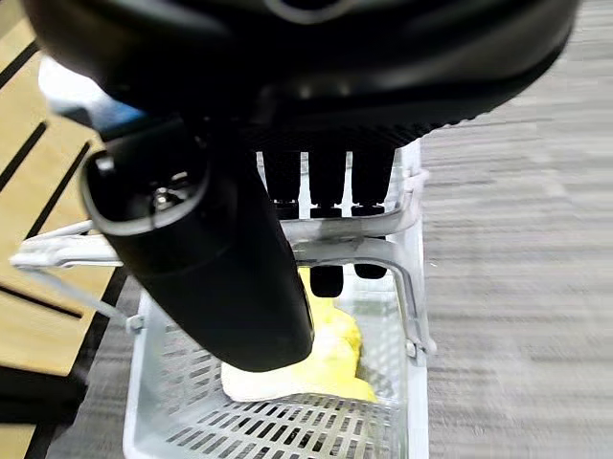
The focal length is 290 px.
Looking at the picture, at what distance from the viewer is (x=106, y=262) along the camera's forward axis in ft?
0.486

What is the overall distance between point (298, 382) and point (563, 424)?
452 mm

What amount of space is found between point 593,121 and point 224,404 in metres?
1.092

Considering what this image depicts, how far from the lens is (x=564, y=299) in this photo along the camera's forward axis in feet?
1.793

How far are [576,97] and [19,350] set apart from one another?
4.814 ft

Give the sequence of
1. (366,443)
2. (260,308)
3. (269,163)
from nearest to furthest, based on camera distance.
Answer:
(260,308) → (269,163) → (366,443)

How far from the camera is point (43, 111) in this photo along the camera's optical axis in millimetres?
591

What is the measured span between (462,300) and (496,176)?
1.181ft

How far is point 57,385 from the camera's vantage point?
57.9 cm

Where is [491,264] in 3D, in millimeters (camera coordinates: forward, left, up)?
(610, -396, -53)

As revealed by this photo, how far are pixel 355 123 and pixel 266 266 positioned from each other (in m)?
0.037

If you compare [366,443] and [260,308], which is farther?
[366,443]

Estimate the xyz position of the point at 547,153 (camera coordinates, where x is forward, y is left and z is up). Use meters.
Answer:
(0.734, -0.622, 0.221)

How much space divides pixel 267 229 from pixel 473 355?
1.977ft

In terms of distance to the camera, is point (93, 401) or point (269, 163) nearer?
point (269, 163)

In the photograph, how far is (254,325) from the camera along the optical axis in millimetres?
75

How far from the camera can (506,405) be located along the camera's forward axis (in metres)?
0.480

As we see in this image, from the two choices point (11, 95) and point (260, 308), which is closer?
point (260, 308)

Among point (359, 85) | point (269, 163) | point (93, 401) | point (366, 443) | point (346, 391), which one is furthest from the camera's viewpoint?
point (93, 401)

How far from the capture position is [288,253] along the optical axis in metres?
0.075

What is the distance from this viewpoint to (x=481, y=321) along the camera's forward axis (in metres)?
0.554

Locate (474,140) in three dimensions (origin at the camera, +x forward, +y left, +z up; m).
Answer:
(0.806, -0.475, 0.279)

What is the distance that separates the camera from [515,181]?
2.320 feet
